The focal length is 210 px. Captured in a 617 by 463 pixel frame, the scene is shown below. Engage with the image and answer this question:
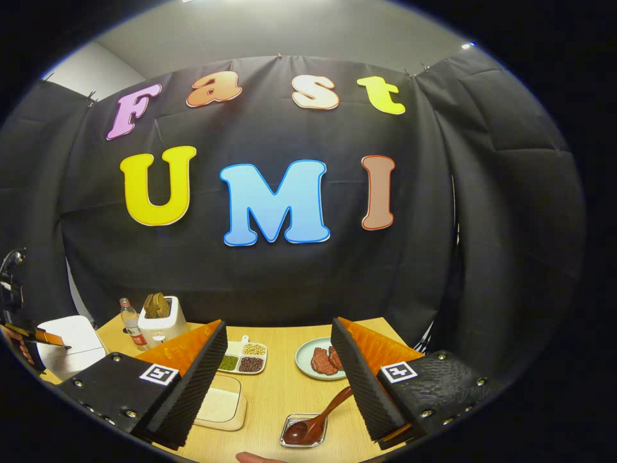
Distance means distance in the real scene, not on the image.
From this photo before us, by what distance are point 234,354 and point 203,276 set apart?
0.321 m

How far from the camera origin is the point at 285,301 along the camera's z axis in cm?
68.7

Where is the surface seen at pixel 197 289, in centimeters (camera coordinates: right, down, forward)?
(-38.9, 23.8, 63.3)

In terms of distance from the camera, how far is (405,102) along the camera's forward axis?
0.691m

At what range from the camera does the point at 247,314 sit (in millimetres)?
670

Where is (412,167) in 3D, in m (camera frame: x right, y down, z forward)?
(0.421, -0.284, 0.714)

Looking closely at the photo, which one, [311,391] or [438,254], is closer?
[311,391]

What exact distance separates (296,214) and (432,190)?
22.16 inches

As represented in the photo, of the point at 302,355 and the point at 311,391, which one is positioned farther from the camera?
the point at 302,355

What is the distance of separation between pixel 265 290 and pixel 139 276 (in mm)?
507

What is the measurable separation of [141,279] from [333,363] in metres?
0.756

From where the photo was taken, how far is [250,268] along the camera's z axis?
2.153 feet

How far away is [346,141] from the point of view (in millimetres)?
670

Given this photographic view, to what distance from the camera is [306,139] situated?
0.650 metres

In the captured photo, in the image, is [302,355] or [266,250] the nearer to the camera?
[302,355]

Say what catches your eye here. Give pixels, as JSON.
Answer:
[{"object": "small clear square holder", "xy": [290, 421]}]

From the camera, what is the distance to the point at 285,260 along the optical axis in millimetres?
671

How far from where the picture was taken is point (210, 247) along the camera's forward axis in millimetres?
629
